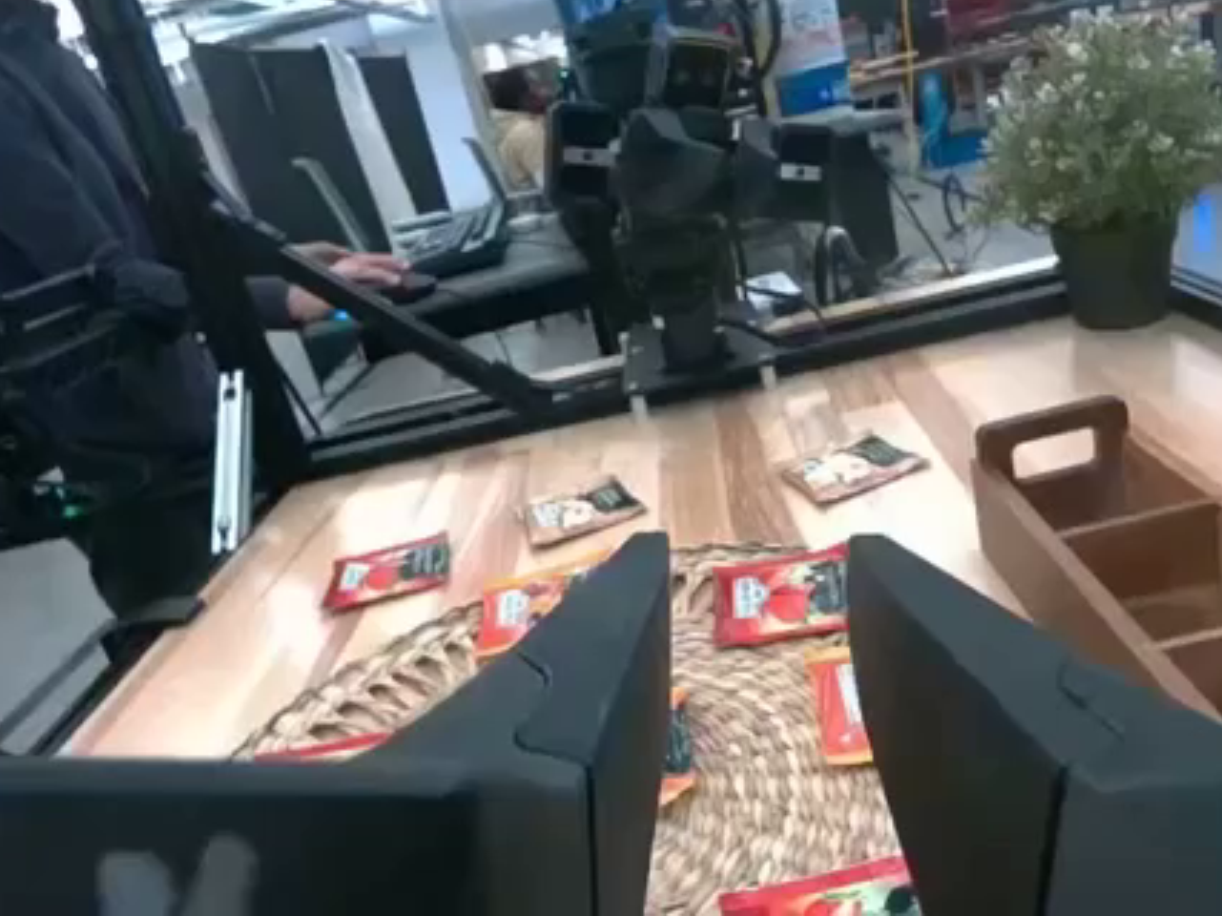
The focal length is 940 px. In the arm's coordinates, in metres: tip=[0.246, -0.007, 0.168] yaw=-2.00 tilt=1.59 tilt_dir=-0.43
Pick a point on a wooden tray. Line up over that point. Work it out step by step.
Wooden tray: at (1140, 571)
Spot straight below the gripper: below the image
Error right in the image: about 0.152 m
Error up in the image: about 0.238 m
Image right, in the arm's axes = (cos(yaw), sin(yaw)) = (cos(-2.00), sin(-2.00)) = (-0.416, -0.909)
Image up, in the arm's axes = (-sin(yaw), cos(yaw)) = (0.909, -0.416)
Move = error right * image right + error up * image up = 0.152 * (-0.416, -0.909) + 0.238 * (0.909, -0.416) = (0.153, -0.237) m
Goal = tip + move = (0.246, -0.007) + (0.153, -0.237) = (0.399, -0.244) m
Distance to move = sqrt(0.153^2 + (-0.237)^2) = 0.282 m
Lined up before the move (within 0.02 m)? 0.282 >= 0.02, so no
